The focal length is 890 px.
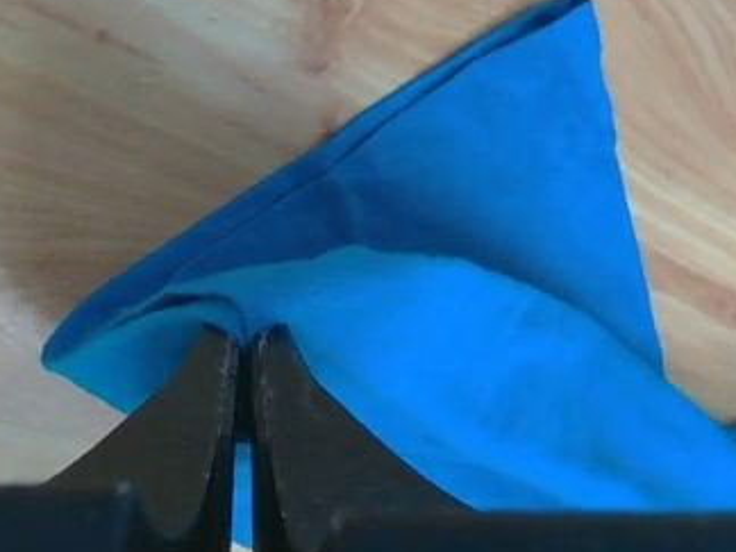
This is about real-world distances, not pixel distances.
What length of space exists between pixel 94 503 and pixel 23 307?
23.1 cm

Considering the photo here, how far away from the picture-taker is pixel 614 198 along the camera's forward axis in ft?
1.092

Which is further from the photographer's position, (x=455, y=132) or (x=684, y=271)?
(x=684, y=271)

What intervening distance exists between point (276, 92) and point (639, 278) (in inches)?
6.77

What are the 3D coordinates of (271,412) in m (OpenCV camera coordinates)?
(-0.011, 0.015, 0.099)

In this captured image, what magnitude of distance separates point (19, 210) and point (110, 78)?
0.044m

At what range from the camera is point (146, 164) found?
249 mm

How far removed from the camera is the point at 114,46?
0.231 m

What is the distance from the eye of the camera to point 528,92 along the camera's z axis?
0.990 feet

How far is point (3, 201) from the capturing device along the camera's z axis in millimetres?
232

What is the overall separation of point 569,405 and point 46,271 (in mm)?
184

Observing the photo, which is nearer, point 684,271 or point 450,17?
point 450,17

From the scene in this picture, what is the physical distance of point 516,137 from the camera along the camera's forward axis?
1.001 ft

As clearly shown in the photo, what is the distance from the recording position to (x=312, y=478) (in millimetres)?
81

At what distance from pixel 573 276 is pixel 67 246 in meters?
0.181

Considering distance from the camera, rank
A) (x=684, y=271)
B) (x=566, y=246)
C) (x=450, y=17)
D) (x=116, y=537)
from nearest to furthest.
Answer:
(x=116, y=537)
(x=450, y=17)
(x=566, y=246)
(x=684, y=271)

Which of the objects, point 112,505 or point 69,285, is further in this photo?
point 69,285

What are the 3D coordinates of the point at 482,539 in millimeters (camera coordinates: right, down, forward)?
(4, 10, 34)

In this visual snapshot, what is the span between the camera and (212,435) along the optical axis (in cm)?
9.1

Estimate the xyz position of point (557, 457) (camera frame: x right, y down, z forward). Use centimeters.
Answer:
(6.5, 6.3, 32.6)

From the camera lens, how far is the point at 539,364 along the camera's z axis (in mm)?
310

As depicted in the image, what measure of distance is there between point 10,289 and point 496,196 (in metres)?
0.161

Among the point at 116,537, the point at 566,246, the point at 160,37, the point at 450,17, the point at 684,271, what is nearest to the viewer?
the point at 116,537
